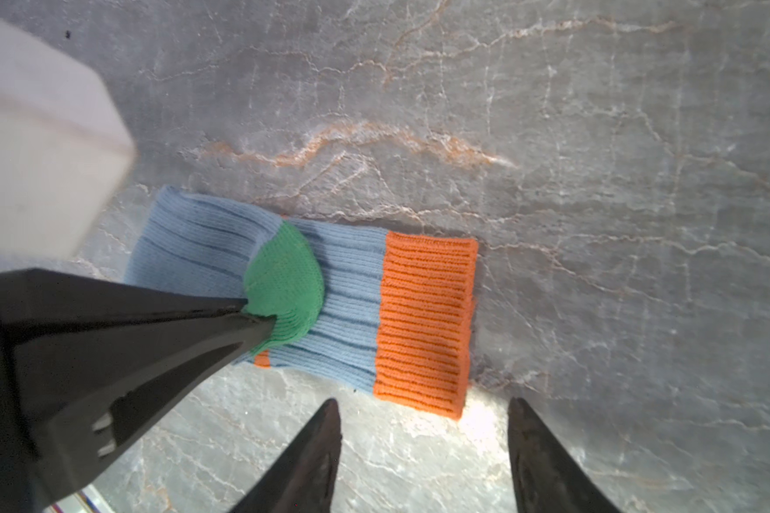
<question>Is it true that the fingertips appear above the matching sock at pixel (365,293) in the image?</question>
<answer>no</answer>
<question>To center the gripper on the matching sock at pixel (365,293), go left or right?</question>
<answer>left</answer>
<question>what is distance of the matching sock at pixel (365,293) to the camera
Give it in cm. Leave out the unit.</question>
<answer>13.8</answer>
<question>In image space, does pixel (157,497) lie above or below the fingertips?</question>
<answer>below</answer>
